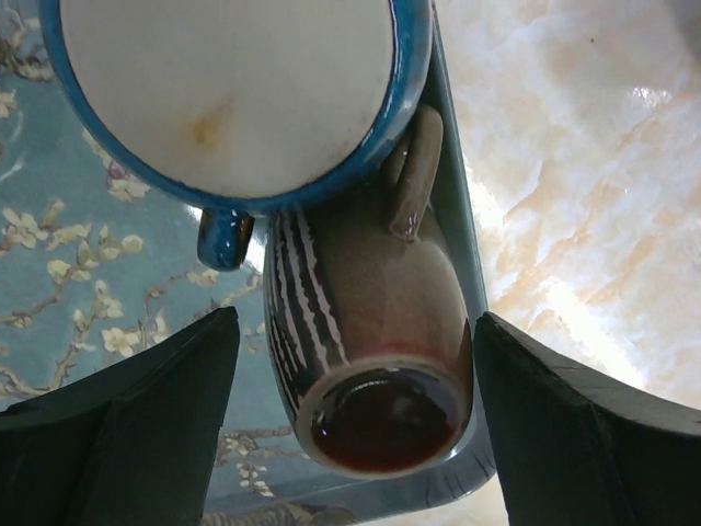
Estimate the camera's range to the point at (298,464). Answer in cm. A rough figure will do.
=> 25 centimeters.
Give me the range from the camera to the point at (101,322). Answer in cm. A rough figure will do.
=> 20 centimeters.
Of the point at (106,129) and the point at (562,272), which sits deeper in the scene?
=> The point at (562,272).
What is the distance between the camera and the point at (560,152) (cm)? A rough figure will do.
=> 17 centimeters.
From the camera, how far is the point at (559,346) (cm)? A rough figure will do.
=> 22 centimeters.
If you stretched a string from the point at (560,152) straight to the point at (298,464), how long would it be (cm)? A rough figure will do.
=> 19 centimeters.
